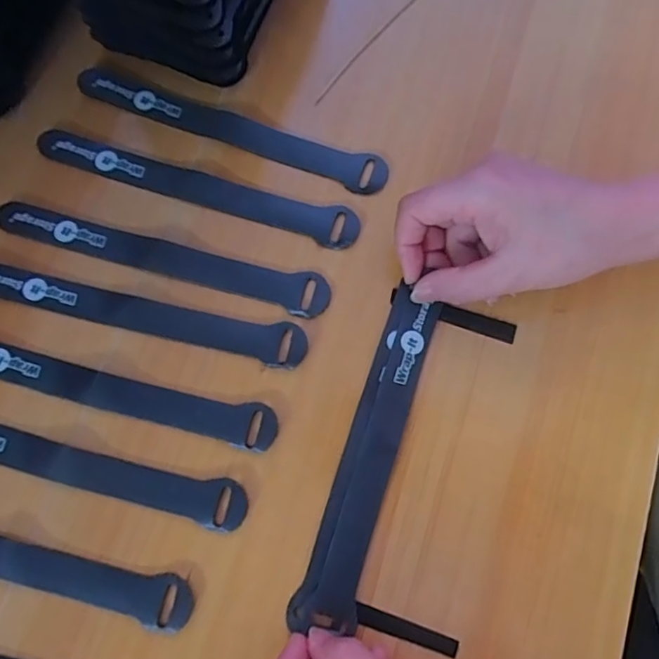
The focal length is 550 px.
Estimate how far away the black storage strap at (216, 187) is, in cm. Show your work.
Opposite edges: (42, 134), (358, 234)
Physical size ≈ 20.4 cm
Size in pixels = sqrt((358 - 42)^2 + (234 - 134)^2) = 331 px
Distance from the camera = focal length * physical size / size in pixels = 550 * 20.4 / 331 = 33.9 cm
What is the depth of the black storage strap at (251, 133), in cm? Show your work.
Opposite edges: (77, 81), (386, 181)
Physical size ≈ 20.6 cm
Size in pixels = sqrt((386 - 77)^2 + (181 - 81)^2) = 325 px
Distance from the camera = focal length * physical size / size in pixels = 550 * 20.6 / 325 = 34.9 cm
